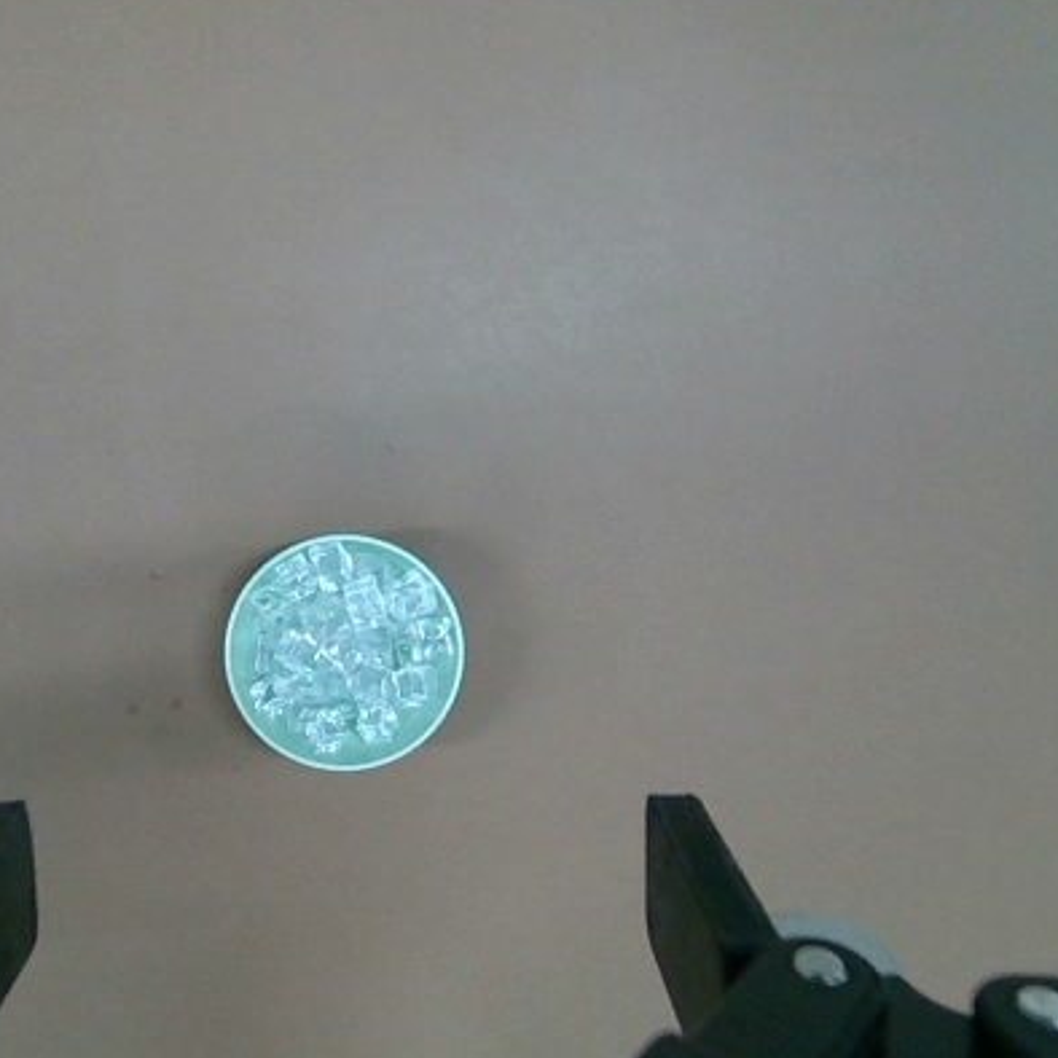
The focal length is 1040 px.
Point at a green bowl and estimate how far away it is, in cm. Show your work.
Location: (339, 661)
Opposite edges: (226, 652), (463, 652)
Size in pixels = 463 − 226 = 237 px
True size ≈ 13.4 cm
Distance from the camera = focal length × true size / size in pixels = 1040 × 13.4 / 237 = 58.8 cm
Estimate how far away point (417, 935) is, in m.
0.646
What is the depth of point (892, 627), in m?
0.643
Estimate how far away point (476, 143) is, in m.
0.626
